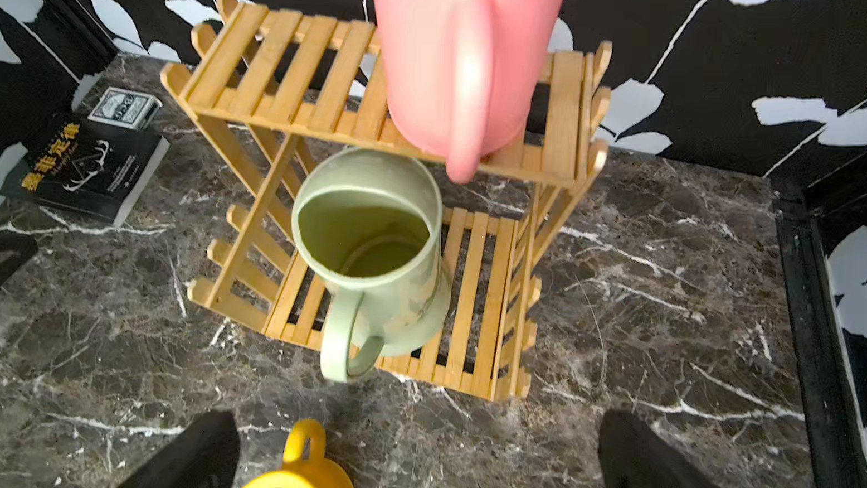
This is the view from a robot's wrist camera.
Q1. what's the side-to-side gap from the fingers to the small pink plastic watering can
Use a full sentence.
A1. The lateral offset of the small pink plastic watering can from the gripper fingertips is 2.0 cm right.

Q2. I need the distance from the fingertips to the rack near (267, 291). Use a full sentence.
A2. The Euclidean distance from the gripper fingertips to the rack is 40.1 cm.

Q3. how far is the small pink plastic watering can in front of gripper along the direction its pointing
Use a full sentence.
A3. In the gripper's forward direction, the gap from the tips to the small pink plastic watering can measures 9.3 cm.

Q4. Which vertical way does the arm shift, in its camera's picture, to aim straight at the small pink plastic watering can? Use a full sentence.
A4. In this camera frame, the fingers aim at the small pink plastic watering can once they move up.

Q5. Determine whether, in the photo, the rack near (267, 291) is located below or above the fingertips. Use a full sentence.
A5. The rack near (267, 291) appears above the fingertips in the photo.

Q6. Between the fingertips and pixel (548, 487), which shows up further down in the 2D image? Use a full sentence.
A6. In the 2D image, pixel (548, 487) appears further down.

